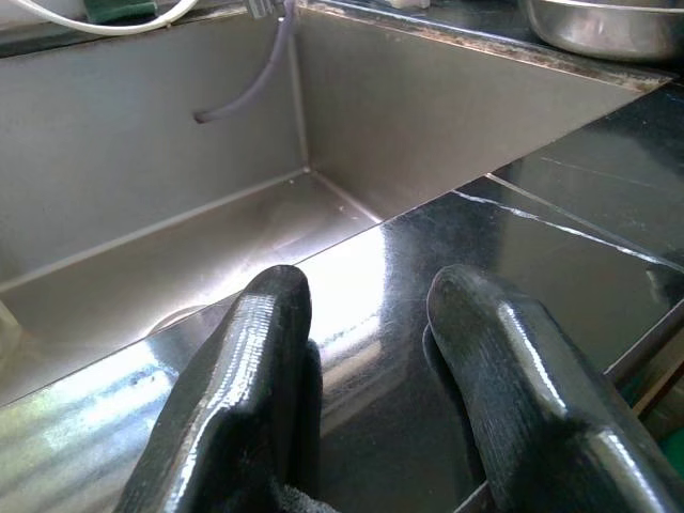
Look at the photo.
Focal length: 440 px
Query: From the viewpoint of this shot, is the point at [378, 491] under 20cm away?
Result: Yes
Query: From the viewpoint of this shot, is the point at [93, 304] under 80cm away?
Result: Yes
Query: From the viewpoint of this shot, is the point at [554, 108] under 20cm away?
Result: No
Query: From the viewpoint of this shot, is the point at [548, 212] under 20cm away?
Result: Yes
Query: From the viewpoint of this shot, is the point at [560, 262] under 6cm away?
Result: No
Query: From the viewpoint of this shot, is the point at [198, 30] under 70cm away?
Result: Yes
